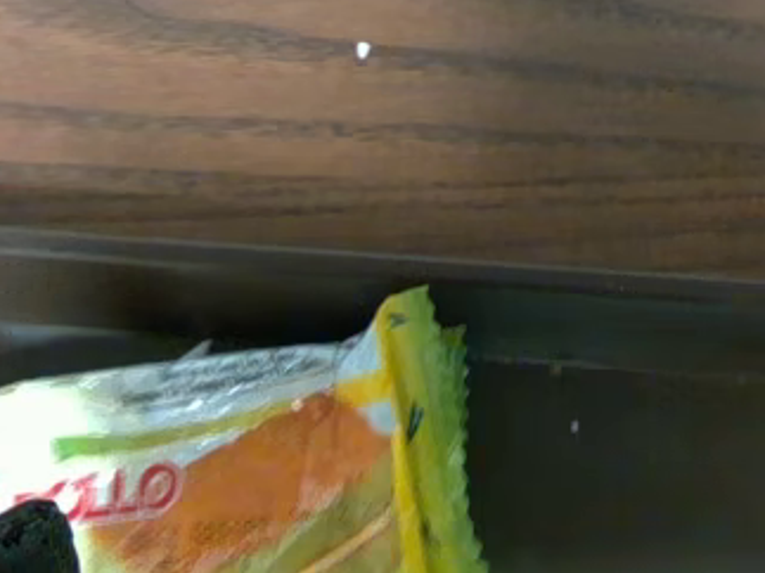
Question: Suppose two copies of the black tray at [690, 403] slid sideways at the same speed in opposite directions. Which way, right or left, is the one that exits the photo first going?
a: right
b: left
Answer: a

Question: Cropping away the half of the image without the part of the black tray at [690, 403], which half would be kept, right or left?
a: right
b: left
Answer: a

